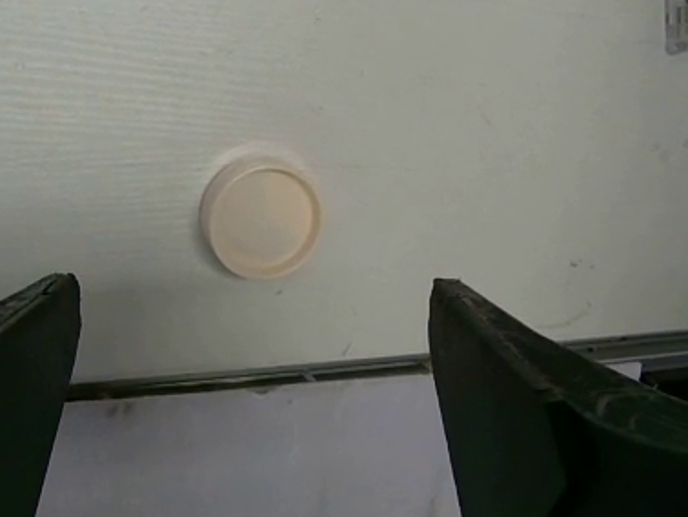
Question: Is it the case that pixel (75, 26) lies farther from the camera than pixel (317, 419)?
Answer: no

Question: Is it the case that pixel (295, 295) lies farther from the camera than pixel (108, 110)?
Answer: yes

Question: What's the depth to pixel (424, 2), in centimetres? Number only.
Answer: 30.1

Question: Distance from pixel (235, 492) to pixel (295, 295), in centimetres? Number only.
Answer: 9.8

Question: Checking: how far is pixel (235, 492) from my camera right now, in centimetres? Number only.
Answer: 33.6

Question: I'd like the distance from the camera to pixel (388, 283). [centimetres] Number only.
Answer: 33.7

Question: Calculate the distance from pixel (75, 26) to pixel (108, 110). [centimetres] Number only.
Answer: 3.3

